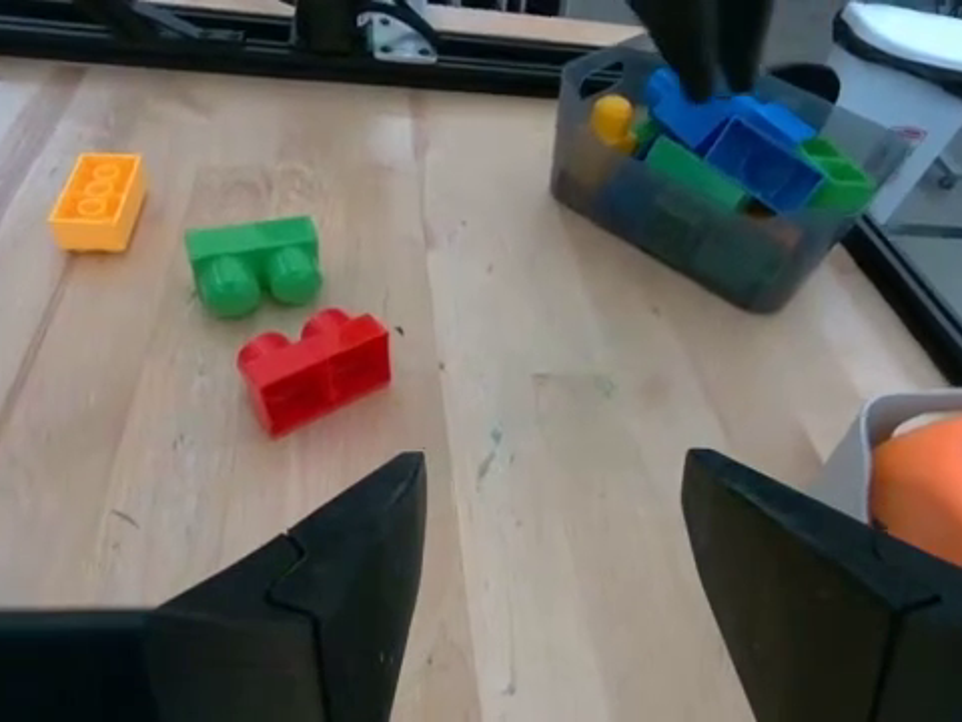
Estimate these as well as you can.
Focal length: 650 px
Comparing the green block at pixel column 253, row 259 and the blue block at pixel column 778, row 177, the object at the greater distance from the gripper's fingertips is the blue block.
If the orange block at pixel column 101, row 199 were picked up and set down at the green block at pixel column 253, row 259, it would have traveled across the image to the right.
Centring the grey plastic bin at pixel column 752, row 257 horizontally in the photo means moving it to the left.
